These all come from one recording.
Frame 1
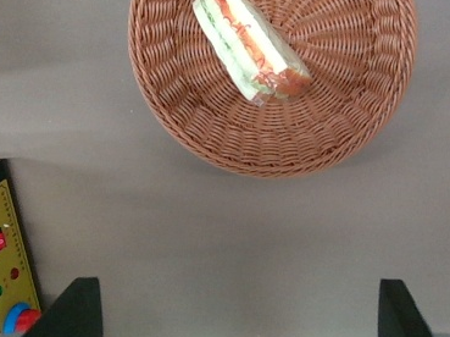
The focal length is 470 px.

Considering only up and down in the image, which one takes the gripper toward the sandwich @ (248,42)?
up

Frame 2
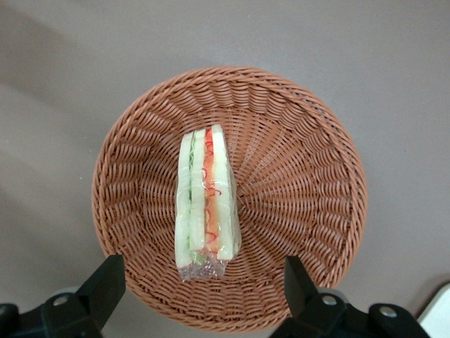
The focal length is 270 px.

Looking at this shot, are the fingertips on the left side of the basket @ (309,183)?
yes

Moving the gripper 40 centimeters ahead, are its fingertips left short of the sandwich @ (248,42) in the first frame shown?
no

